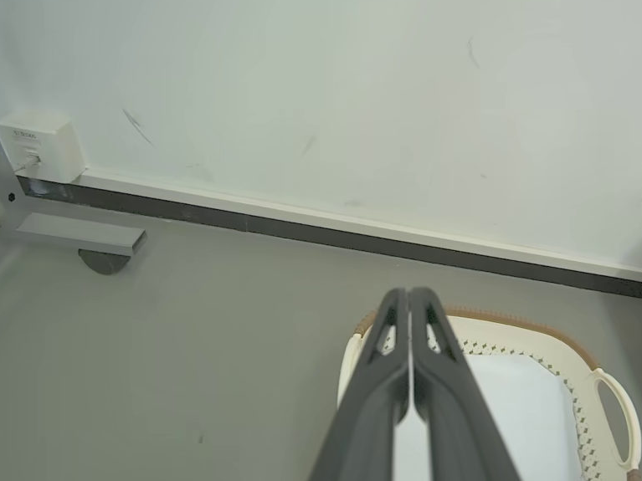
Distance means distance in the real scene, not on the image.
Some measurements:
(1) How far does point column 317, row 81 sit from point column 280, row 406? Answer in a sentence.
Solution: It's about 17.6 inches.
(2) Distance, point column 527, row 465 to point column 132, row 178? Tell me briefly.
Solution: roughly 29.3 inches
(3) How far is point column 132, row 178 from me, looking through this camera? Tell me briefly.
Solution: Maybe 30.2 inches.
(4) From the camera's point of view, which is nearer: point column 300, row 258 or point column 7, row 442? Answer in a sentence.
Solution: The closer one is point column 7, row 442.
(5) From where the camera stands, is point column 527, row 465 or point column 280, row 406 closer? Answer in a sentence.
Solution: That would be point column 527, row 465.
